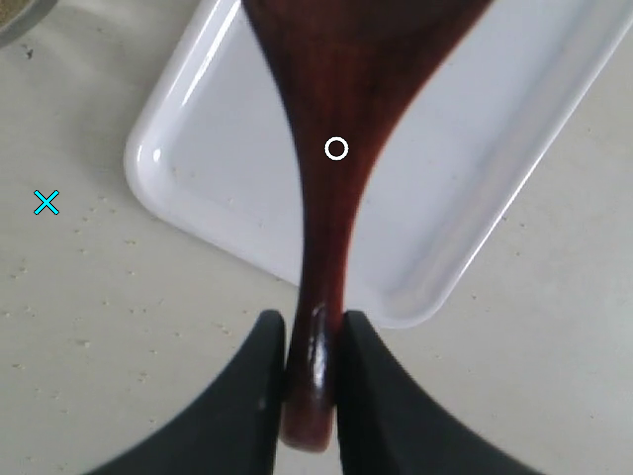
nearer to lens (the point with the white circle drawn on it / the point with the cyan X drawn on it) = point with the white circle drawn on it
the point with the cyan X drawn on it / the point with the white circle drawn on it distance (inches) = 8
